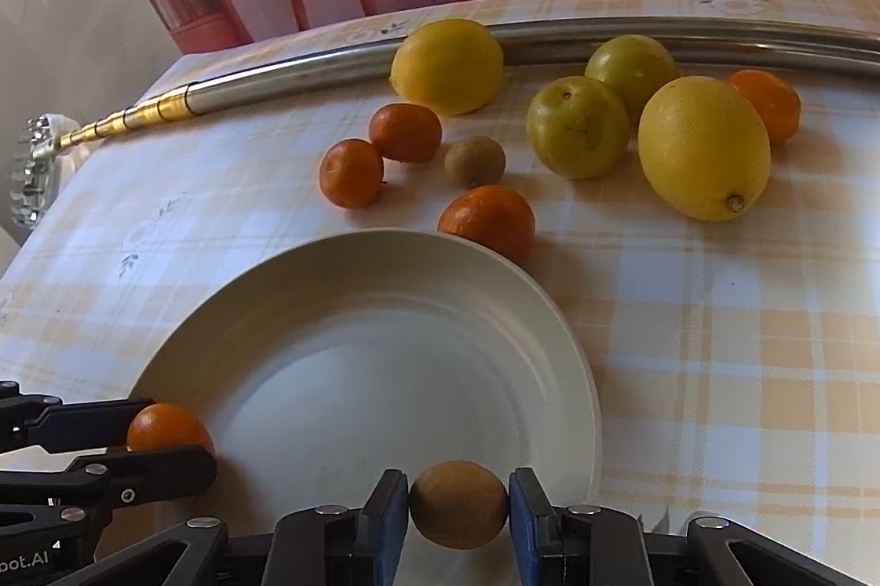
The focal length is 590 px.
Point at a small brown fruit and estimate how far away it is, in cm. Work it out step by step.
Location: (456, 501)
Opposite edges: (458, 460), (458, 548)
Span in the image = 548 - 460 = 88 px
Physical span ≈ 2.1 cm
Distance from the camera = focal length · physical span / span in the image = 590 · 2.1 / 88 = 14.1 cm
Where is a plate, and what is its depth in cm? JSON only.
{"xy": [356, 355], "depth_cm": 23.6}
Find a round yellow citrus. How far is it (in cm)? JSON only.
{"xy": [447, 69], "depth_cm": 28.8}
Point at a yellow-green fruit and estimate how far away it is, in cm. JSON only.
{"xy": [705, 158], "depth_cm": 19.4}
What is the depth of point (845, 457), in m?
0.160
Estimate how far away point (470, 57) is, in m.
0.286
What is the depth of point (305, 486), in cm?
21.0
